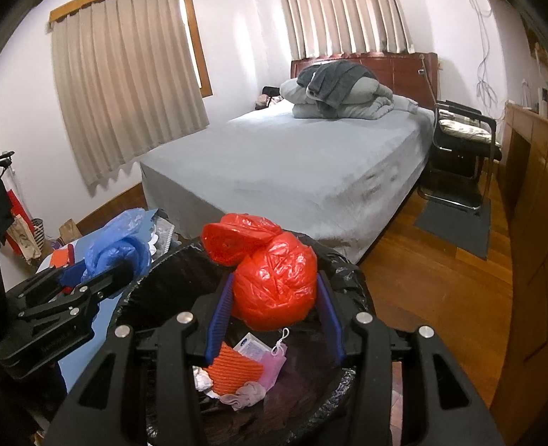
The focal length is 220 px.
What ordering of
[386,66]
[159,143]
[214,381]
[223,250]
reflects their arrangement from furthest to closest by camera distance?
[159,143]
[386,66]
[214,381]
[223,250]

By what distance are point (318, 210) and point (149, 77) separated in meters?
2.26

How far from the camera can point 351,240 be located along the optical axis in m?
0.63

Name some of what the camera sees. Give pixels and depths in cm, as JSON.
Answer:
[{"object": "crumpled red plastic bag", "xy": [269, 275], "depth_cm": 10.7}]

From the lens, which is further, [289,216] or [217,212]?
[217,212]

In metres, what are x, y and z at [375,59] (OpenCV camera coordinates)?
(0.988, -1.597, 1.494)

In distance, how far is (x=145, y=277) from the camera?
29.3 cm

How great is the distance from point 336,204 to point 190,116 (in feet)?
7.12

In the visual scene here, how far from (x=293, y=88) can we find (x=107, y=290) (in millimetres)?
1611

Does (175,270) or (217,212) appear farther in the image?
(217,212)

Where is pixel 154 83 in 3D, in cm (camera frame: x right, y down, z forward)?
(-122.4, -143.6, 163.0)

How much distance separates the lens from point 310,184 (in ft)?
1.78

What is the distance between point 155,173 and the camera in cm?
118.0

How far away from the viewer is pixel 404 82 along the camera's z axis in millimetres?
1412

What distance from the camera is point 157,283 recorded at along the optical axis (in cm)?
30.4

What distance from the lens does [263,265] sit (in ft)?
0.37

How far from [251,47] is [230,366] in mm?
3309

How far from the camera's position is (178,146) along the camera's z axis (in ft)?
4.56
